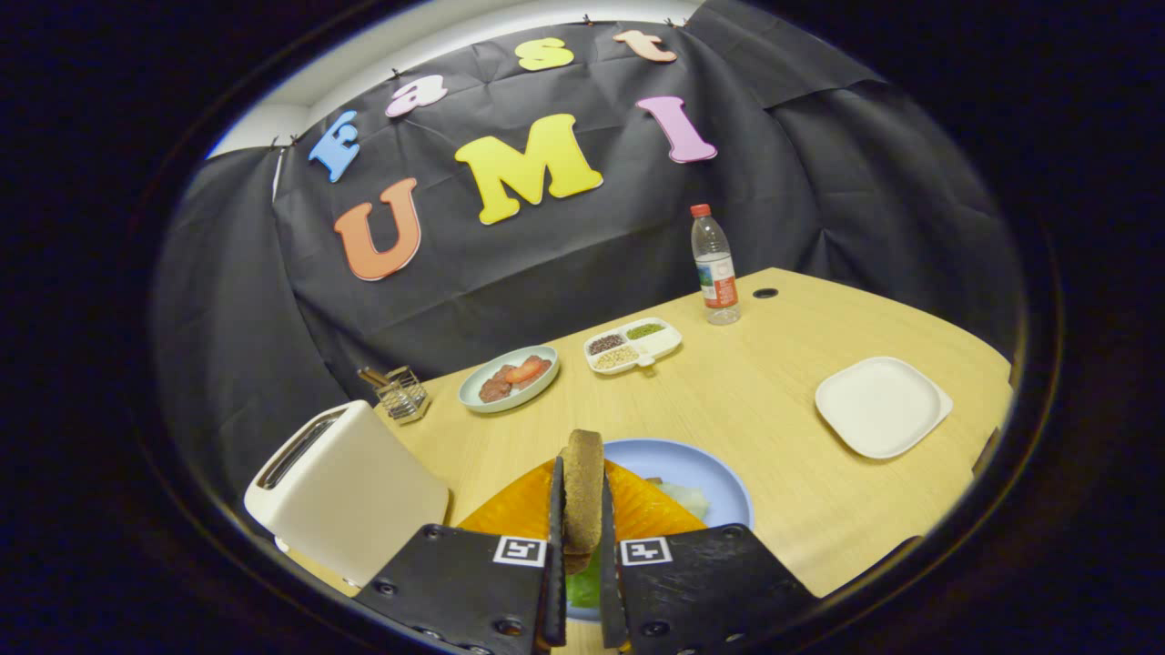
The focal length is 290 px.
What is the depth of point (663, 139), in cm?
67.3
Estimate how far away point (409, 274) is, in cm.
72.9
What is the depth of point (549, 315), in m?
0.821
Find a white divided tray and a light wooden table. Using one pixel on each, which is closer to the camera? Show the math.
White divided tray: at (634, 346), depth ≈ 50.3 cm
Light wooden table: at (756, 399), depth ≈ 28.2 cm
Depths: 28.2 < 50.3
Answer: light wooden table
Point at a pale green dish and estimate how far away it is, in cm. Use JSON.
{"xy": [505, 387], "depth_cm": 49.9}
